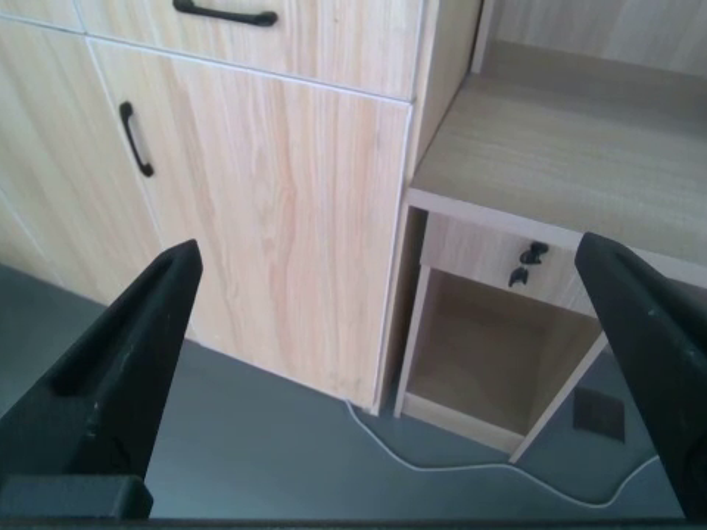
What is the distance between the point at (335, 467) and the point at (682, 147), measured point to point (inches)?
Roughly 32 inches.

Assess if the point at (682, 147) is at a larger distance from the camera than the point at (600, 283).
Yes.

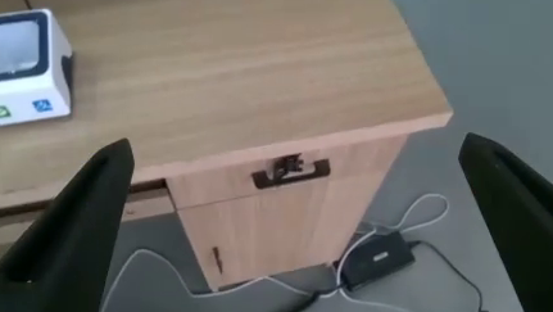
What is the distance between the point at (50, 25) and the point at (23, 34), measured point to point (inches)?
Roughly 1 inch.

